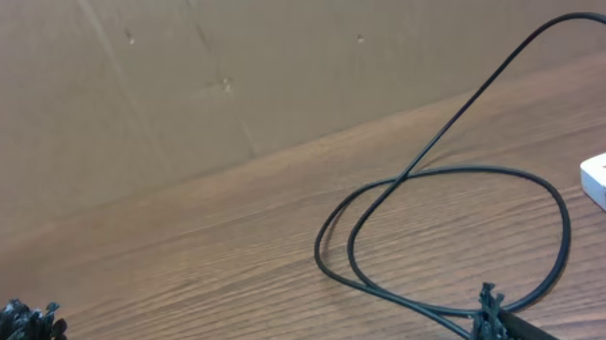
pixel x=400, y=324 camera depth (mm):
314
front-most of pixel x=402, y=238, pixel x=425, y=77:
pixel x=402, y=238
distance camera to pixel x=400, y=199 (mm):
444
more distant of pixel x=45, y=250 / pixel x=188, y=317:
pixel x=45, y=250
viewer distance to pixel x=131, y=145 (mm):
662
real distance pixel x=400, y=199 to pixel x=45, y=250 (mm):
539
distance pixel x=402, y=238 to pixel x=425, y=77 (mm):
285
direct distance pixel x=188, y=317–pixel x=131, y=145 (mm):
358
